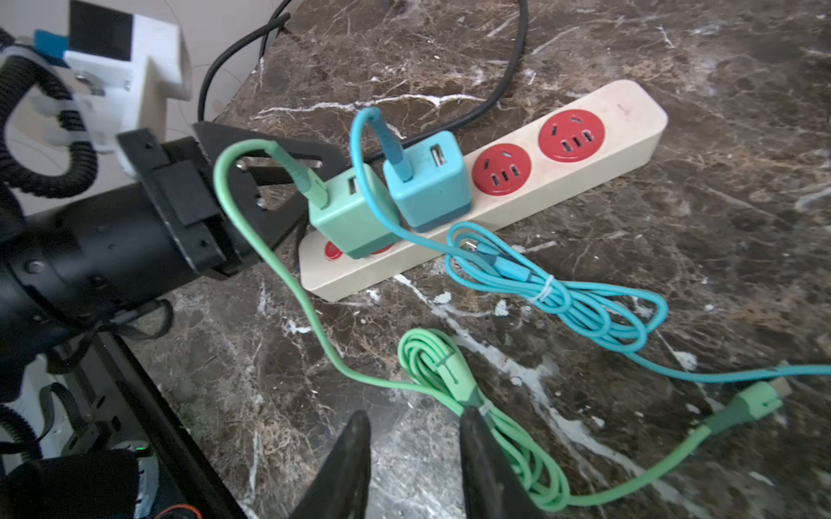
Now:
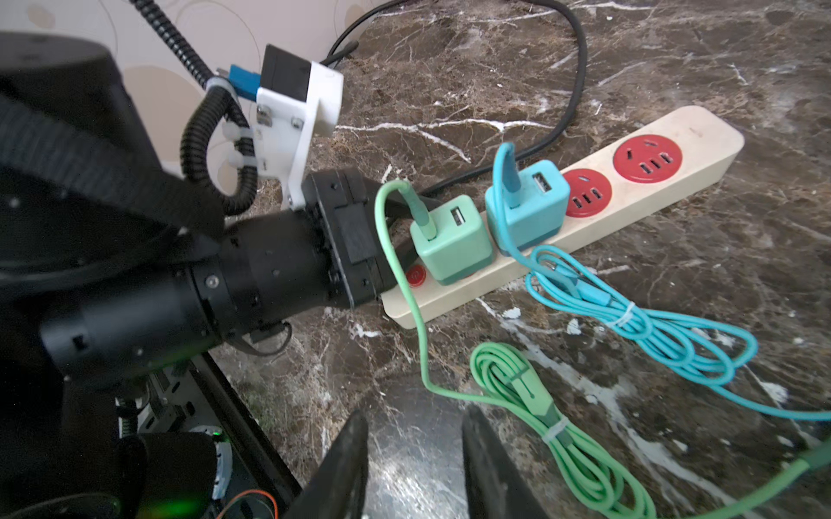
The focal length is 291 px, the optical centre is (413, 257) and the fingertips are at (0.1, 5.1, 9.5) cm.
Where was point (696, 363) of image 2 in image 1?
[613, 331]
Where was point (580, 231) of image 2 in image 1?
[495, 209]
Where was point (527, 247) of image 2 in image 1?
[440, 223]
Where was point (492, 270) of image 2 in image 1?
[407, 246]
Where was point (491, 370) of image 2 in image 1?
[419, 358]
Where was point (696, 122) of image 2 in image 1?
[624, 98]
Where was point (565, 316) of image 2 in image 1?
[493, 297]
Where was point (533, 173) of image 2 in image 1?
[431, 145]
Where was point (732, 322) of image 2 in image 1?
[648, 290]
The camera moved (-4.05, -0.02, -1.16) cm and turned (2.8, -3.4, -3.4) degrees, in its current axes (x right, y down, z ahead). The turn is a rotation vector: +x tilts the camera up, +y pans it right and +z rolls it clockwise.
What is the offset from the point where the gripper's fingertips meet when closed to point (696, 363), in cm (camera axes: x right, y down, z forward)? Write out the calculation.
Same point in image 1: (613, 331)
Lens distortion: small
With the camera's turn undone = (613, 331) rotated by (-2.8, 3.4, 3.4) degrees = (637, 363)
Parallax in x = 637 - 696 = -59 px
Pixels from centre = 637 - 413 = 224 px
Depth = (focal length * move right - pixels from centre * move ahead) / parallax = (291 * (-4.05) - 224 * (-1.16)) / (-59) = (-1178.55 - (-259.84)) / (-59) = -918.71 / (-59) = 15.6 cm
Right of the camera: about 15.2 cm
Down from the camera: about 5.3 cm
From the fingertips = (right, down, depth) - fingertips = (15.2, 5.3, 15.6) - (0.1, 5.1, 9.5) = (15.1, 0.2, 6.1) cm
Between the fingers? no
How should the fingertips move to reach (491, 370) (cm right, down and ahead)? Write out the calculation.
Same point in image 1: (419, 358)
Lens distortion: small
With the camera's turn undone = (419, 358) rotated by (-2.8, 3.4, 3.4) degrees = (430, 375)
Parallax in x = 430 - 491 = -61 px
Pixels from centre = 430 - 413 = 17 px
Depth = (focal length * move right - pixels from centre * move ahead) / parallax = (291 * (-4.05) - 17 * (-1.16)) / (-61) = (-1178.55 - (-19.72)) / (-61) = -1158.83 / (-61) = 19.0 cm
Right of the camera: about 5.0 cm
Down from the camera: about 6.9 cm
From the fingertips = (right, down, depth) - fingertips = (5.0, 6.9, 19.0) - (0.1, 5.1, 9.5) = (4.9, 1.8, 9.5) cm
Between the fingers? no
